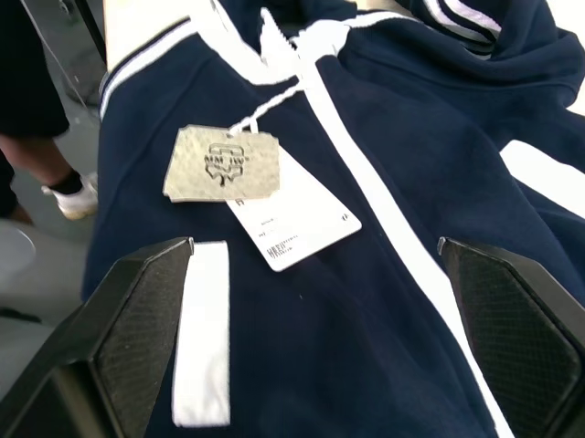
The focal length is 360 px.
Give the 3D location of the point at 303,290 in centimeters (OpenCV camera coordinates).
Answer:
(0.8, 3.7, 18.3)

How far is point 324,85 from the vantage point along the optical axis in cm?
27.0

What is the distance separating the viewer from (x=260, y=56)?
299 millimetres

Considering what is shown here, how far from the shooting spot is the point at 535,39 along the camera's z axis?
0.894 ft

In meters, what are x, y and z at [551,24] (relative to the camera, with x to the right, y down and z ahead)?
(0.197, -0.145, 0.267)

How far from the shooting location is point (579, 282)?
0.589ft

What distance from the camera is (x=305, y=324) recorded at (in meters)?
0.174

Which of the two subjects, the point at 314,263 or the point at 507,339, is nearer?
the point at 507,339

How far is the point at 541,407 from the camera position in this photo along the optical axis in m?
0.062

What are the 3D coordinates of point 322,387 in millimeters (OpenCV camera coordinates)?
(15, 74, 158)

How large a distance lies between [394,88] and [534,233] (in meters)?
0.143

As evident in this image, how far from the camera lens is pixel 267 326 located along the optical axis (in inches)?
6.82

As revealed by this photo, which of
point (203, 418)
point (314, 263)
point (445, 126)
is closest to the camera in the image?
point (203, 418)

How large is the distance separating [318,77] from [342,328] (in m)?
0.191

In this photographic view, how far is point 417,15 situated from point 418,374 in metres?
0.308

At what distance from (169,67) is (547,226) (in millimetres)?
280

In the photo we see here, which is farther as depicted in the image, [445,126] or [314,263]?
[445,126]

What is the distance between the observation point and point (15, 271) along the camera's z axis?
0.345 metres

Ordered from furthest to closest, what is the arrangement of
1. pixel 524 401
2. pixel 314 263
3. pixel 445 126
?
pixel 445 126
pixel 314 263
pixel 524 401

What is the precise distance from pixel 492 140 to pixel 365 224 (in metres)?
0.130

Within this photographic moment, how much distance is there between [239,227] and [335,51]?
180 millimetres

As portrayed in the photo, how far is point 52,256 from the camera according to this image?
1.262 ft

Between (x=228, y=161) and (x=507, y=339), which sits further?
(x=228, y=161)
